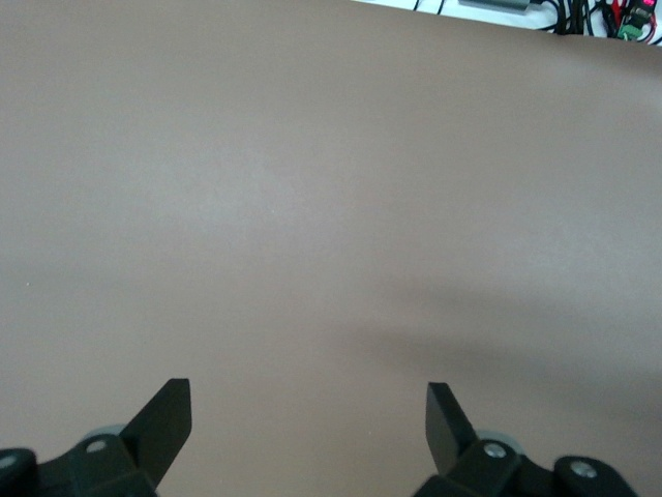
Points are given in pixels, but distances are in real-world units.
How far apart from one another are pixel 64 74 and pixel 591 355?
857 millimetres

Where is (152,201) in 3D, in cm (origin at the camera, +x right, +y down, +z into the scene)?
(-26.4, -7.5, 58.1)

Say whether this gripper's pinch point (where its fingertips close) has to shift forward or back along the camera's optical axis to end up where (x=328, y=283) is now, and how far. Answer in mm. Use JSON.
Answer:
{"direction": "forward", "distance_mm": 406}

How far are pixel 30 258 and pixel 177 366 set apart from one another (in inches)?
10.72

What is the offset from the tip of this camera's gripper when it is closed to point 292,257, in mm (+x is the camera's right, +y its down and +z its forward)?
(-49, -56, 408)

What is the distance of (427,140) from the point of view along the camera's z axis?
0.562 m

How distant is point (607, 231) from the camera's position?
1.811ft

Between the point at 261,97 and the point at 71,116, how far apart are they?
0.927 feet

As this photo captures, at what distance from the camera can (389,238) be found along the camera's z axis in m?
0.566

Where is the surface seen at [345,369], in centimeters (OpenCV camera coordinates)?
(1.7, 16.5, 57.1)

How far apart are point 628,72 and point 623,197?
171mm

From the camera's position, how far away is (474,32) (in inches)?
21.91

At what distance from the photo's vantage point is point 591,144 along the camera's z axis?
55.1cm

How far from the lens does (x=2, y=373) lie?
1.948 ft

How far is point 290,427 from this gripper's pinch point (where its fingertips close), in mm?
456

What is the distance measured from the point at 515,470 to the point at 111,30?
2.346ft

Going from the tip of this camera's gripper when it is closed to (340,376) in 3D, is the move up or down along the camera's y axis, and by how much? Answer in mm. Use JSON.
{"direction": "down", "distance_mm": 114}

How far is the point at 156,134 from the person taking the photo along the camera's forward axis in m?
0.579

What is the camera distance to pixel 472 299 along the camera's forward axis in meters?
0.562

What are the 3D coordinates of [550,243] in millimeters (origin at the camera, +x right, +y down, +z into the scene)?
(302, -13, 556)

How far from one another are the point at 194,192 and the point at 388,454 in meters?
0.467

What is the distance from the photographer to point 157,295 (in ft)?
1.910
